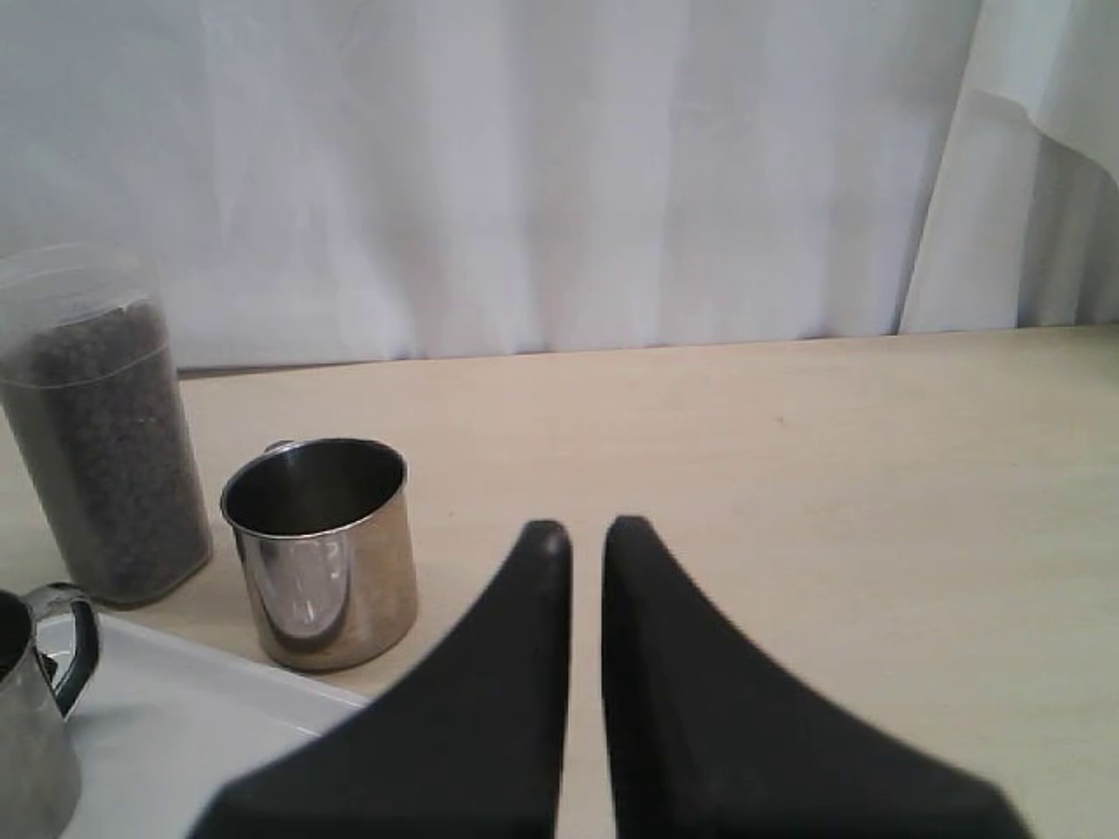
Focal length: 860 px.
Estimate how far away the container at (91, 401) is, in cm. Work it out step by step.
Real size ≈ 18.5 cm
Edges: (59, 247), (134, 605)
Size in the image = √((134 - 59)² + (605 - 247)²) = 366 px
Depth = focal length × real size / size in the image = 860 × 18.5 / 366 = 43.5 cm
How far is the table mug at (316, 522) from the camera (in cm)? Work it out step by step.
Real size ≈ 11.0 cm
Edges: (309, 441), (329, 669)
Size in the image = √((329 - 309)² + (669 - 441)²) = 229 px
Depth = focal length × real size / size in the image = 860 × 11.0 / 229 = 41.3 cm
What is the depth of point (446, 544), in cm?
49.1
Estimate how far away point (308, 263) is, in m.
0.681
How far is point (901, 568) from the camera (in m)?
0.465
